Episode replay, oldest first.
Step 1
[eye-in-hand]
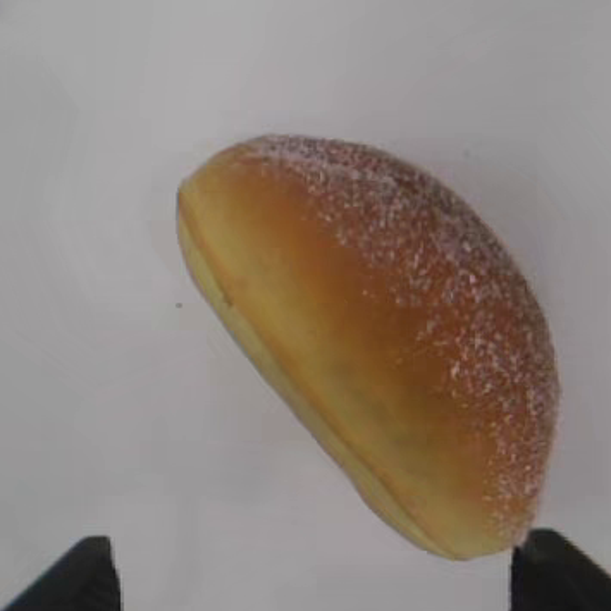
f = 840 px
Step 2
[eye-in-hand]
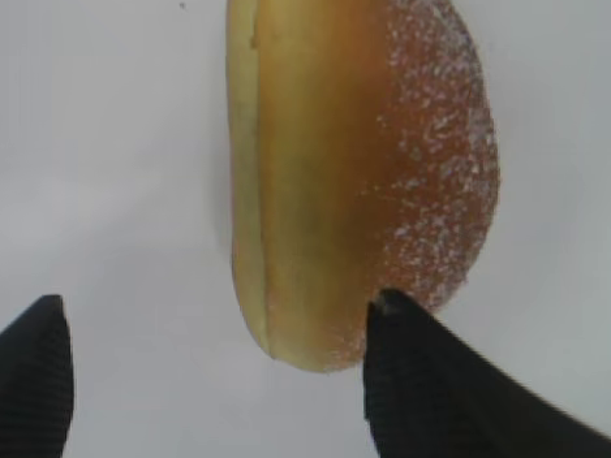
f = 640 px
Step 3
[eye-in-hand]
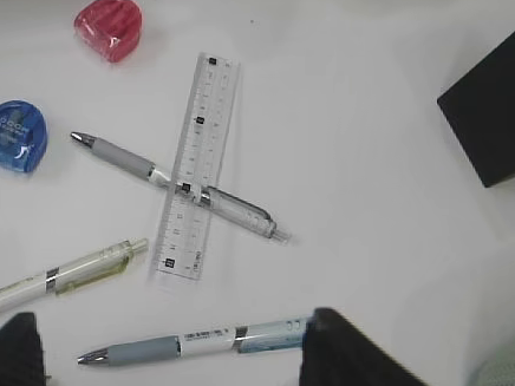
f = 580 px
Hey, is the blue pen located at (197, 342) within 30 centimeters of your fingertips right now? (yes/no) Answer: yes
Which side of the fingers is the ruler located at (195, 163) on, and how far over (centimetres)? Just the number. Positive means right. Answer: +1.9
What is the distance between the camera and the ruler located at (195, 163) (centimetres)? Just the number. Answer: 36.1
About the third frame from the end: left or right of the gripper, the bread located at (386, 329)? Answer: right
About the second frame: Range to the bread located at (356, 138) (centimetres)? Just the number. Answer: 12.8
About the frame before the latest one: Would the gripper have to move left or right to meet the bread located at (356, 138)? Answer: right
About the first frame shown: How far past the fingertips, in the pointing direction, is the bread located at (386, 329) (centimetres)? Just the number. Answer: 6.1
